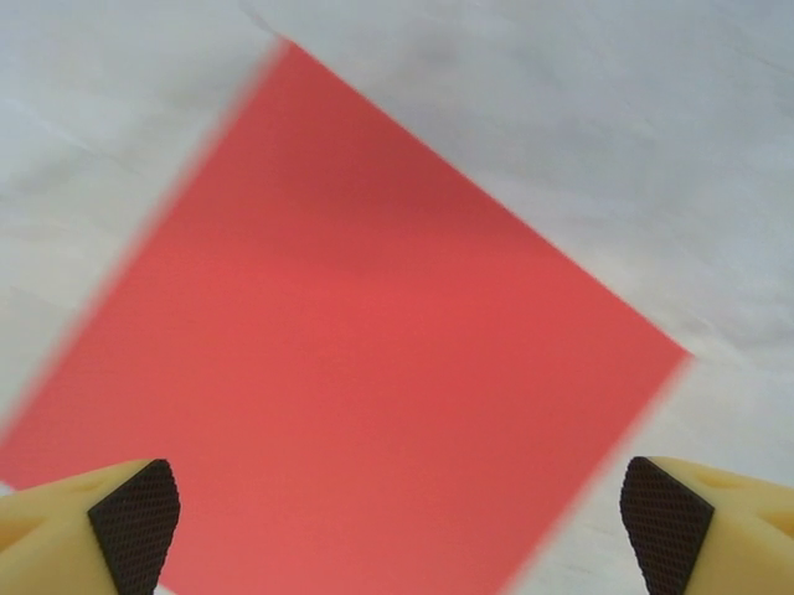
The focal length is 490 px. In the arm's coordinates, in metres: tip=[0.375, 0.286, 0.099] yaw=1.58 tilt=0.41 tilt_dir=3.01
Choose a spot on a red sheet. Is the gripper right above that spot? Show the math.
Red sheet: at (360, 347)
Spot straight below the gripper: (382, 383)
Gap right in the picture ≈ -0.008 m
Gap up in the picture ≈ 0.013 m
Picture right, in the arm's axes = (cos(yaw), sin(yaw)) = (cos(1.58), sin(1.58)) = (-0.009, 1.000)
Picture up, in the arm's axes = (-sin(yaw), cos(yaw)) = (-1.000, -0.009)
Move = gap right × picture right + gap up × picture up = -0.008 × (-0.009, 1.000) + 0.013 × (-1.000, -0.009) = (-0.013, -0.008) m
New position = tip + move = (0.375, 0.286) + (-0.013, -0.008) = (0.362, 0.278) m
Length of the move = √((-0.013)² + (-0.008)²) = 0.015 m
Lined up (within 0.02 m)? 0.015 < 0.02, so yes
